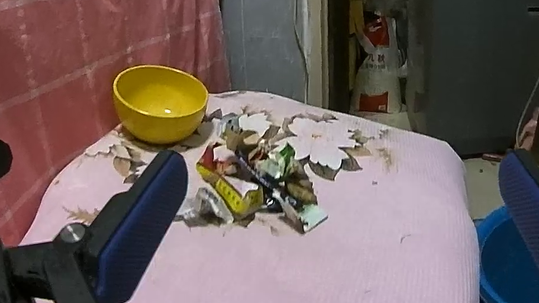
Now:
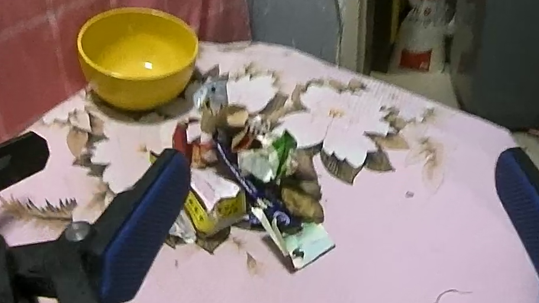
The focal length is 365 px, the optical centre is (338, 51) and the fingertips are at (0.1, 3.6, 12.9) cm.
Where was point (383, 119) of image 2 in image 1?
[351, 138]
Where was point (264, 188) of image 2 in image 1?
[276, 183]
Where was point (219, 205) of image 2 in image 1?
[249, 194]
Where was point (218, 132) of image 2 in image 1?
[238, 150]
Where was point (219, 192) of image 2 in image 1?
[246, 187]
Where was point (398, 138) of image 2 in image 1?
[363, 149]
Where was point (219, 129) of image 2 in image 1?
[239, 148]
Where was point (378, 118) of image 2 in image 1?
[347, 137]
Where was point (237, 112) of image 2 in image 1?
[251, 135]
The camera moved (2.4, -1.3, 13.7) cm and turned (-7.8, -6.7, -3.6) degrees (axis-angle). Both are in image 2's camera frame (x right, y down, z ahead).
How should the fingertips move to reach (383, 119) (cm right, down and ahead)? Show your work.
Match in image 1: (351, 138)
Lens distortion: small
Corrected for the turn = (351, 138) rotated by (7.8, 6.7, 3.6) degrees = (389, 89)
Disparity in y = 89 - 119 = -30 px
Pixels from centre = 89 - 51 = 38 px
Depth = (focal length · move down - pixels from centre · move ahead) / disparity = (365 · (-1.3) - 38 · 13.7) / (-30) = (-474.5 - 520.6) / (-30) = -995.1 / (-30) = 33.2 cm
Right of the camera ≈ 4.2 cm
Down from the camera ≈ 6.4 cm
Offset = (right, down, depth) - fingertips = (4.2, 6.4, 33.2) - (0.1, 3.6, 12.9) = (4.1, 2.8, 20.3) cm
Between the fingers? no
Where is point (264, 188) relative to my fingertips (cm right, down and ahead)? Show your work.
Match in image 1: (276, 183)
Lens distortion: small
Corrected for the turn = (276, 183) rotated by (7.8, 6.7, 3.6) degrees = (315, 125)
Disparity in y = 125 - 188 = -63 px
Pixels from centre = 125 - 51 = 74 px
Depth = (focal length · move down - pixels from centre · move ahead) / disparity = (365 · (-1.3) - 74 · 13.7) / (-63) = (-474.5 - 1013.8) / (-63) = -1488.3 / (-63) = 23.6 cm
Right of the camera ≈ -5.1 cm
Down from the camera ≈ 9.5 cm
Offset = (right, down, depth) - fingertips = (-5.1, 9.5, 23.6) - (0.1, 3.6, 12.9) = (-5.2, 5.9, 10.7) cm
Between the fingers? no
